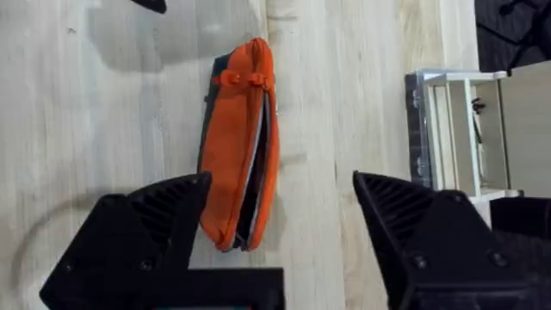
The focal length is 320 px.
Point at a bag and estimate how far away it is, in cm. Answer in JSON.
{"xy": [241, 147], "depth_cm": 32.0}
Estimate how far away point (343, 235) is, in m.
0.450
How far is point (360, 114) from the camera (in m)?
0.469
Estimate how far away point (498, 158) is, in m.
0.480
